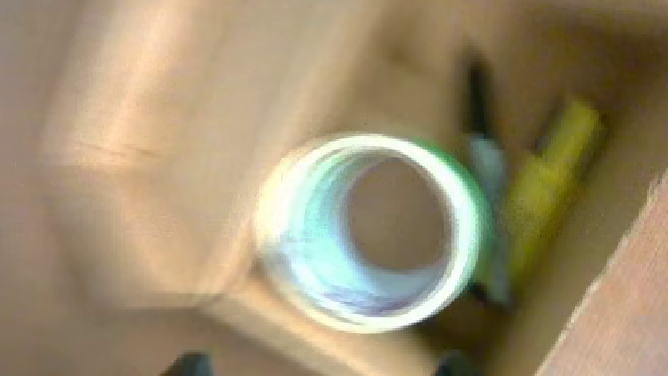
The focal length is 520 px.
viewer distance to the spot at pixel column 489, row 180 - 289 mm.
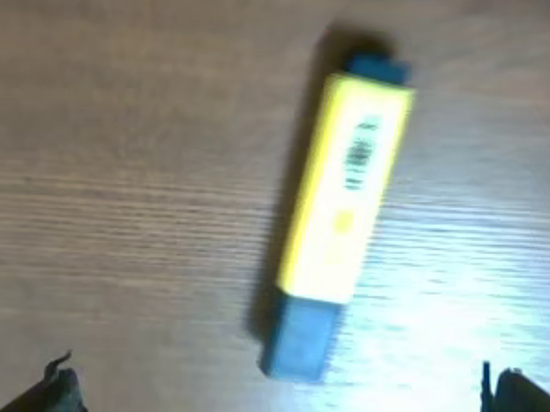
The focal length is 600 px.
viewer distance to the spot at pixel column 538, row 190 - 207 mm.
